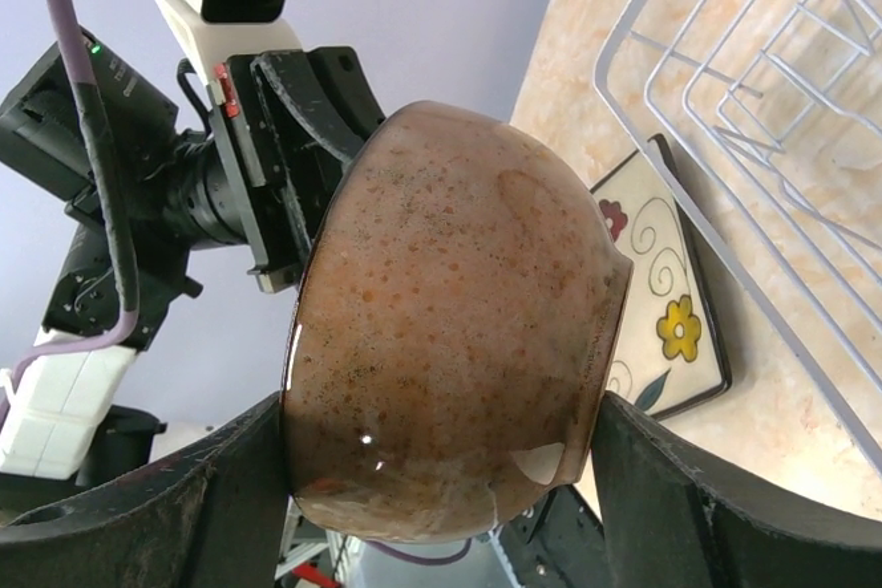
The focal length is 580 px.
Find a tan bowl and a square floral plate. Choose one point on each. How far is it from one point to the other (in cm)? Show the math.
Tan bowl: at (468, 272), depth: about 11.9 cm
Square floral plate: at (671, 372), depth: about 40.8 cm
Difference in the image plane: about 15.4 cm
Depth difference = 40.8 - 11.9 = 28.9 cm
Straight-line distance = sqrt(difference in the image plane^2 + depth difference^2) = sqrt(15.4^2 + 28.9^2) = 32.7 cm
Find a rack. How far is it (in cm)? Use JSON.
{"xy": [792, 89], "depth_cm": 36.5}
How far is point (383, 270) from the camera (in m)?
0.117
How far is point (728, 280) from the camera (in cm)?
38.8
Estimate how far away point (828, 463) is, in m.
0.313
